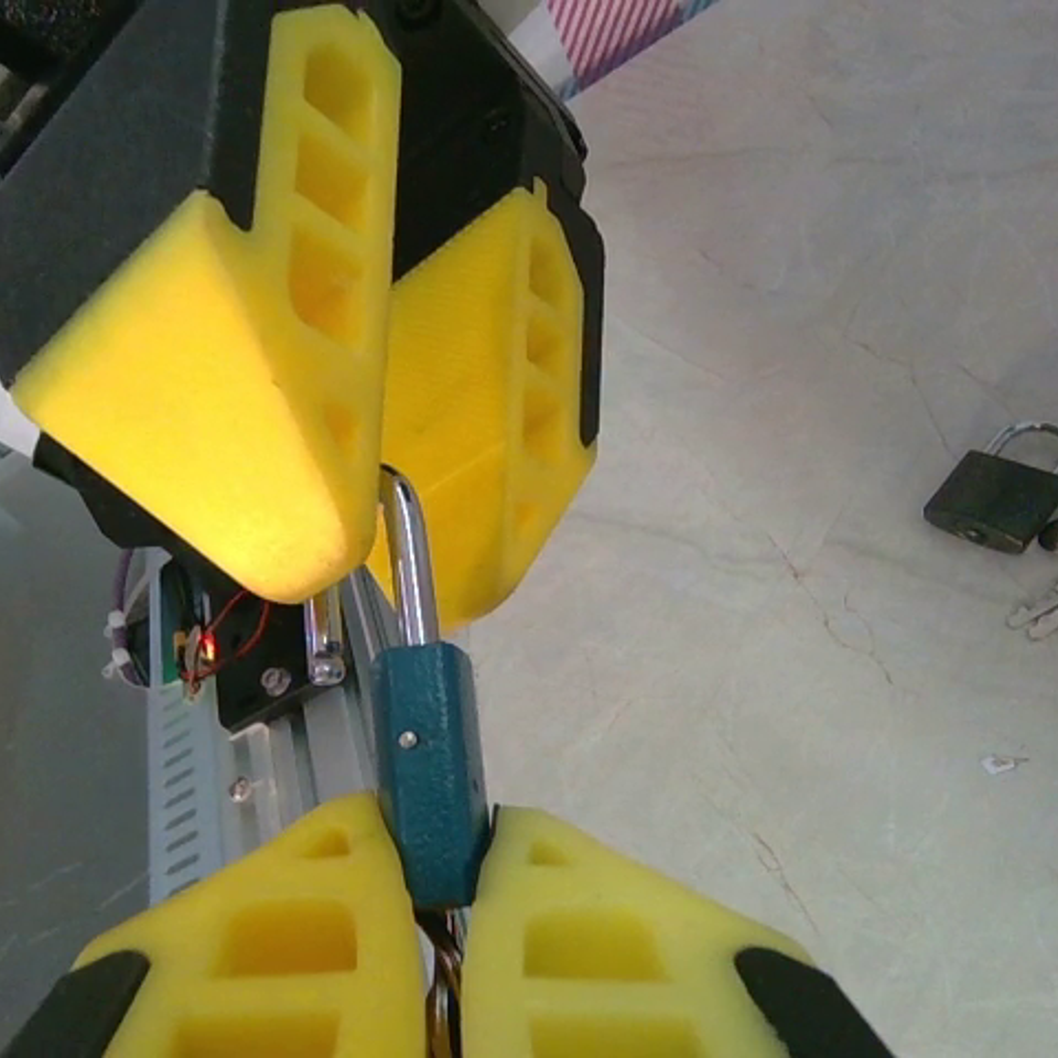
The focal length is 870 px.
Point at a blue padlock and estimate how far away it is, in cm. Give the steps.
Location: (424, 699)
Opposite edges: (396, 473), (446, 909)
Apparent size = √((446 − 396)² + (909 − 473)²) = 439 px
Real size ≈ 4.5 cm
Distance from the camera = focal length × real size ÷ apparent size = 870 × 4.5 ÷ 439 = 8.9 cm
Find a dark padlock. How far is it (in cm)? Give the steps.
Location: (997, 501)
Opposite edges: (969, 453), (1051, 517)
Apparent size = √((1051 − 969)² + (517 − 453)²) = 104 px
Real size ≈ 3.3 cm
Distance from the camera = focal length × real size ÷ apparent size = 870 × 3.3 ÷ 104 = 27.6 cm
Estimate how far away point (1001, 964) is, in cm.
22.3
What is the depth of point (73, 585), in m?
0.55
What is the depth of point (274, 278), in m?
0.08
